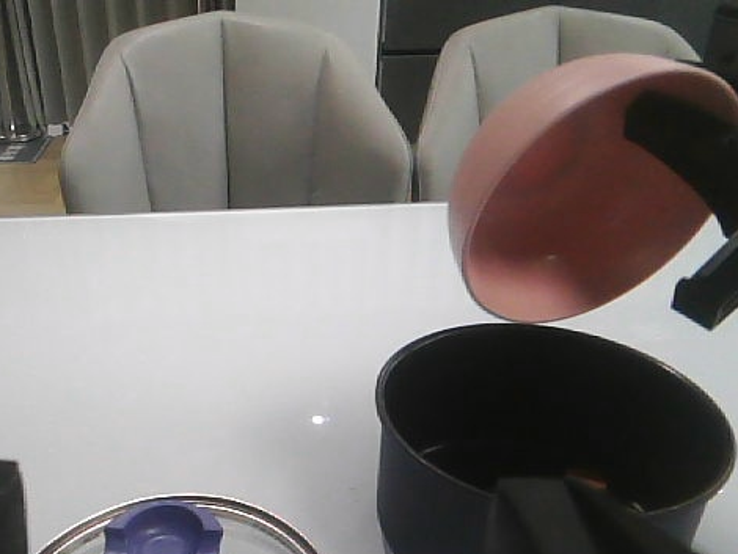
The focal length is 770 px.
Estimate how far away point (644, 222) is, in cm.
37.5
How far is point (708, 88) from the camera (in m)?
0.33
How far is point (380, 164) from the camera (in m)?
1.08
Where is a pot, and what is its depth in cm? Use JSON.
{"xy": [545, 455], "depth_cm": 48.7}
